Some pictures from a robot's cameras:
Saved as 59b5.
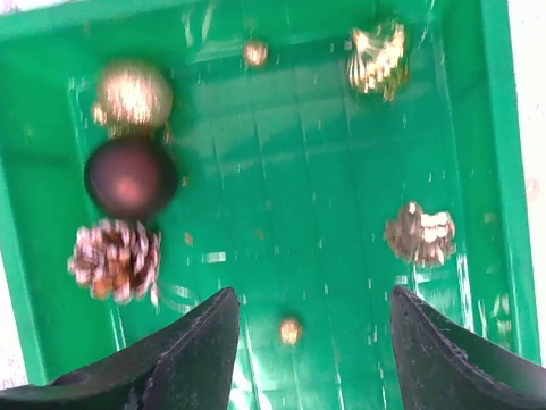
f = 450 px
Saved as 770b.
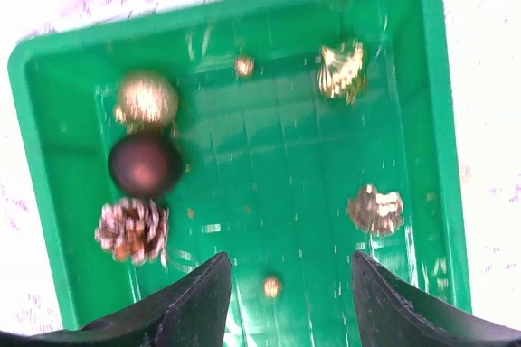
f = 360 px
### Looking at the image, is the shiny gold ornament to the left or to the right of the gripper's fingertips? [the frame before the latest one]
right

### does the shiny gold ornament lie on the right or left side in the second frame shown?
right

